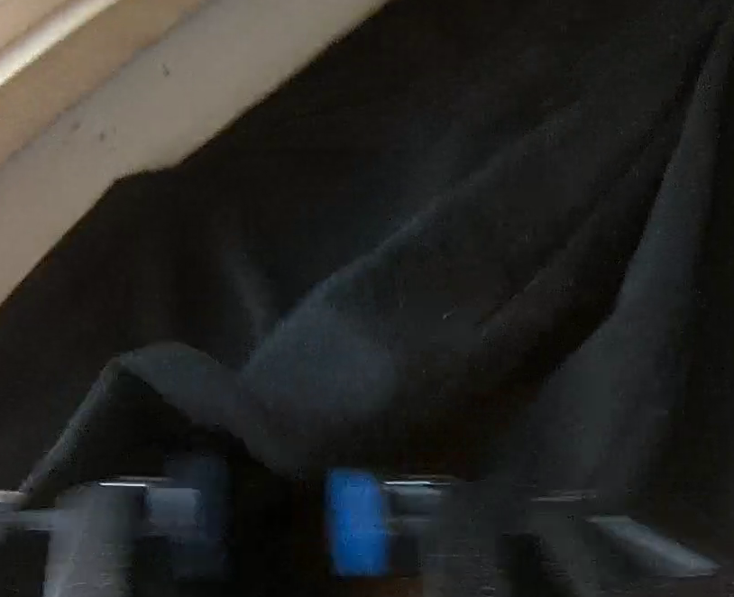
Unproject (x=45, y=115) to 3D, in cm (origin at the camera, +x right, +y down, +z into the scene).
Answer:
(-13.7, -8.0, 25.7)

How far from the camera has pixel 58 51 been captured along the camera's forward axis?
252mm

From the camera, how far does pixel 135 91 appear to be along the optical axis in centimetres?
32.0

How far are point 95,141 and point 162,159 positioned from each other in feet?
0.137

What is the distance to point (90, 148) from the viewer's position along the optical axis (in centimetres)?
30.7

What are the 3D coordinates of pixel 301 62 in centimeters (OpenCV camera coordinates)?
(-3.8, -14.7, 39.7)

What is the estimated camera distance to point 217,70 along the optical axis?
1.164ft

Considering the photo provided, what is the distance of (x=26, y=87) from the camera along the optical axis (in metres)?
0.247

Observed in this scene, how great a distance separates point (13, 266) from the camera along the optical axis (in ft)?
0.941

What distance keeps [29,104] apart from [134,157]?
3.22 inches

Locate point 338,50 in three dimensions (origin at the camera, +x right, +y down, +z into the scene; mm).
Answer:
(-15, -151, 390)

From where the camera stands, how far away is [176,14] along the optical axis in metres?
0.291

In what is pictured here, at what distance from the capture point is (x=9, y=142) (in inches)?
9.72

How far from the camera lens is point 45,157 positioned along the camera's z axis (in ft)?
0.951
